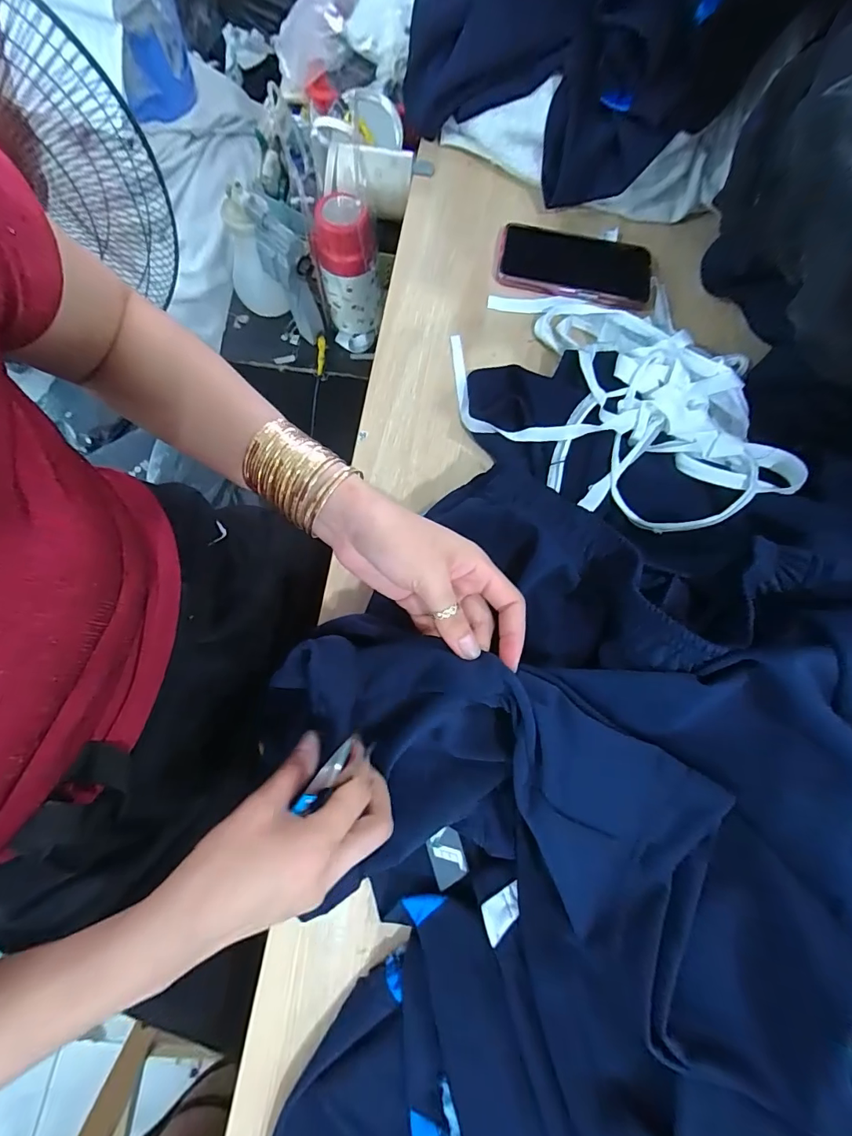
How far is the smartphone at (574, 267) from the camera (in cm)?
47.7
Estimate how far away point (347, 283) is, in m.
0.723
